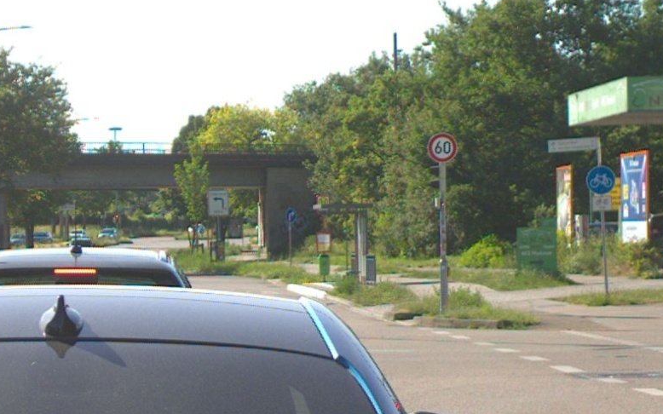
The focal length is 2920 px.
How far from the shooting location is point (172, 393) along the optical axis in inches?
203

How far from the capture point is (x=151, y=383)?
5092 mm

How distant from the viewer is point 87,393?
5.09m

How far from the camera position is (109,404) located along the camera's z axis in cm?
509

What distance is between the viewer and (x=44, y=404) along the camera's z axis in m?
5.06
